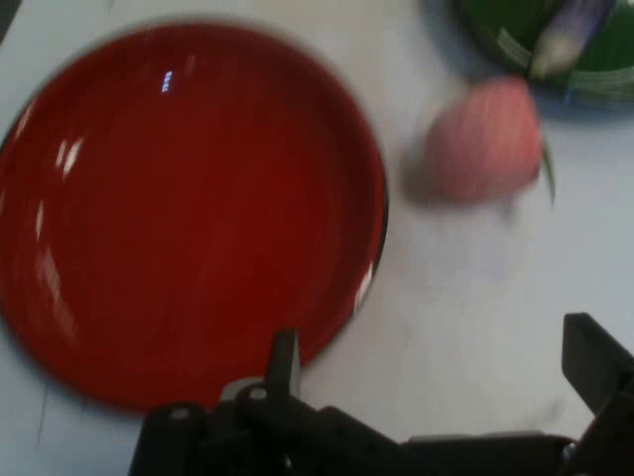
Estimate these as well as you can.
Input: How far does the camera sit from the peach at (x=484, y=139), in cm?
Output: Roughly 34.8 cm from the viewpoint.
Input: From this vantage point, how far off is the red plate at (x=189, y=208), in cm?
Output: I'd say 38.8 cm.
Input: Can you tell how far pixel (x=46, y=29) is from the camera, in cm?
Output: 42.8 cm or so.
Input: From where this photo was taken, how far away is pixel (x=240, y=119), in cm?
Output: I'd say 40.5 cm.
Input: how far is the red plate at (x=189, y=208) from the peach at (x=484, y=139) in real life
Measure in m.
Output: Somewhere around 0.188 m.
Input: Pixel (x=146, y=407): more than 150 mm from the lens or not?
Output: yes
